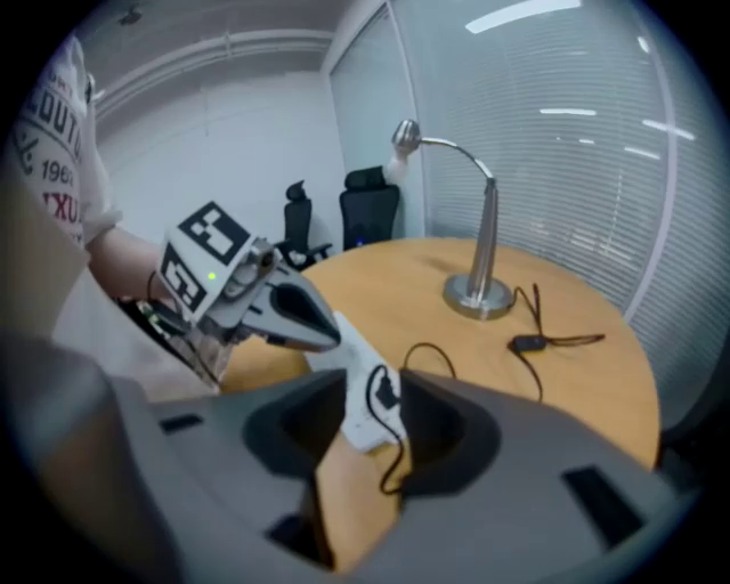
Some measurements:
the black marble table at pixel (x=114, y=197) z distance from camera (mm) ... black marble table not visible
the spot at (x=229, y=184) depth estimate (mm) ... 1340
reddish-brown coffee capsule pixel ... not in this picture
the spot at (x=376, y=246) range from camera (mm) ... 763
